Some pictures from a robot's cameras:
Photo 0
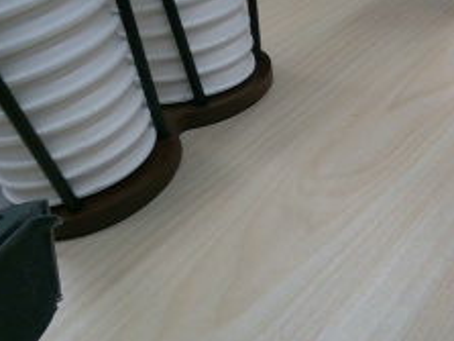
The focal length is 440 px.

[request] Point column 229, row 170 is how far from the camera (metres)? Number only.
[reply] 0.230
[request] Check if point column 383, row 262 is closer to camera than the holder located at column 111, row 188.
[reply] yes
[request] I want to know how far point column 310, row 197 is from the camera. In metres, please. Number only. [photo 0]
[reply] 0.201
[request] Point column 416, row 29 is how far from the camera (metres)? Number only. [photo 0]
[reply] 0.327
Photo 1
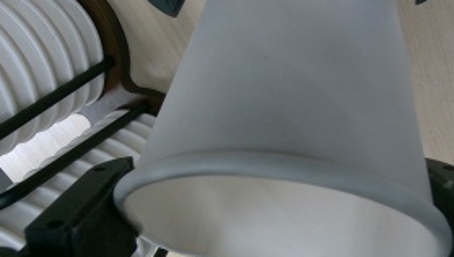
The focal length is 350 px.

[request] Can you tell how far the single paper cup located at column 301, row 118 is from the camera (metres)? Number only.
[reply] 0.056
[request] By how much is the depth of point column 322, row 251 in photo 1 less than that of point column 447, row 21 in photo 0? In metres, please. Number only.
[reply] 0.228
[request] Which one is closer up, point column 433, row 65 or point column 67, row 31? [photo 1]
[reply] point column 433, row 65
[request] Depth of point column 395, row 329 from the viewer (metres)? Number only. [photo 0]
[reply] 0.141
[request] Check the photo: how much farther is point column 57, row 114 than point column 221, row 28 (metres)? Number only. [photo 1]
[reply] 0.141
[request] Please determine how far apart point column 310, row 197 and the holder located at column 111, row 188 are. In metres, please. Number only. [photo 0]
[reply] 0.095
